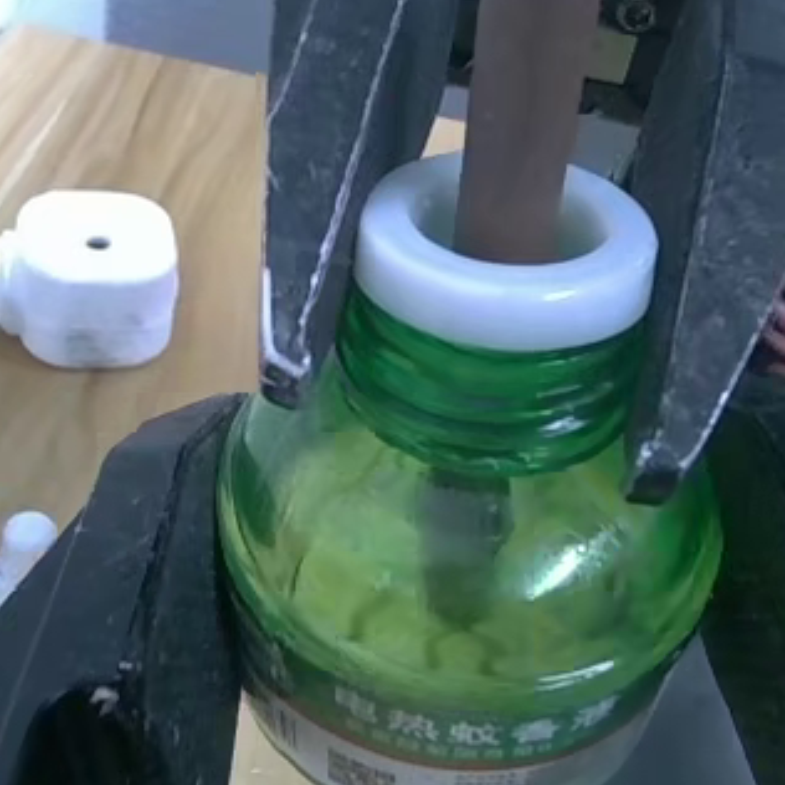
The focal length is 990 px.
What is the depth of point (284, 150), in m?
0.072
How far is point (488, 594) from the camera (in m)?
0.072
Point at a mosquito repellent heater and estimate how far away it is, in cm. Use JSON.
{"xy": [90, 272], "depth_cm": 31.0}
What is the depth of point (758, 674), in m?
0.071
